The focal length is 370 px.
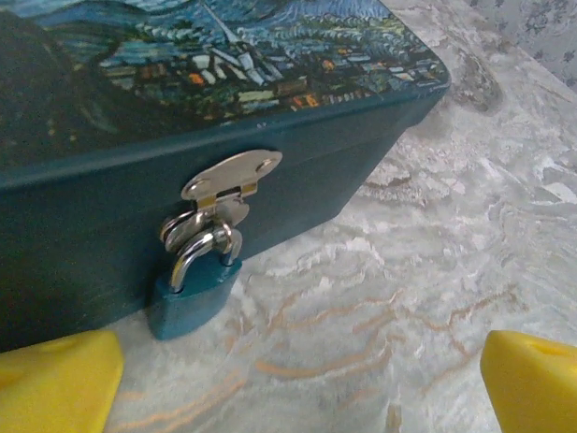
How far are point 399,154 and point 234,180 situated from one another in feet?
0.520

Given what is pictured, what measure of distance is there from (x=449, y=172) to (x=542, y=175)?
0.101m

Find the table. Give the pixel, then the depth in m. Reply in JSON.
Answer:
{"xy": [412, 270], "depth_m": 0.165}

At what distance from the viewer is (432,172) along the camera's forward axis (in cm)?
21.4

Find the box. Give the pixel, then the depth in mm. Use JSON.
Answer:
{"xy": [272, 129], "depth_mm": 71}

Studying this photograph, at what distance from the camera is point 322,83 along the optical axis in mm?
83

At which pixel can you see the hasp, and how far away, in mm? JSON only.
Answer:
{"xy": [233, 174], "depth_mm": 74}

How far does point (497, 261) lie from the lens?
191 mm

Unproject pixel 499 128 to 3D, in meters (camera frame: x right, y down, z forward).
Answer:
(0.166, -0.069, 0.283)

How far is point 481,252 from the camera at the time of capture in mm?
189

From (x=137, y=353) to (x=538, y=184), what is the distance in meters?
0.272

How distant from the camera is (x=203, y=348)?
11.4 cm

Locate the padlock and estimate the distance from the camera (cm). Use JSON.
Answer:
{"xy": [192, 296], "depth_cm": 9.5}

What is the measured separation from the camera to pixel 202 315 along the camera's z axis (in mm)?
110

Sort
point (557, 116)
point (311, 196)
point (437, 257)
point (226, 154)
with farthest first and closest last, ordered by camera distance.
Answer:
point (557, 116) > point (437, 257) > point (311, 196) > point (226, 154)

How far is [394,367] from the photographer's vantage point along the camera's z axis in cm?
13.4

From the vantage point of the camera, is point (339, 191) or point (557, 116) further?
point (557, 116)

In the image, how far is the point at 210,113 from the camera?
66 millimetres

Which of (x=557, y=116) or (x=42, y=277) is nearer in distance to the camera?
(x=42, y=277)

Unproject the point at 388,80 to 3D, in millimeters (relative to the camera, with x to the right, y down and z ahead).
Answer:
(26, -35, 95)

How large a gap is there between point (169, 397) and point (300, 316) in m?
0.050
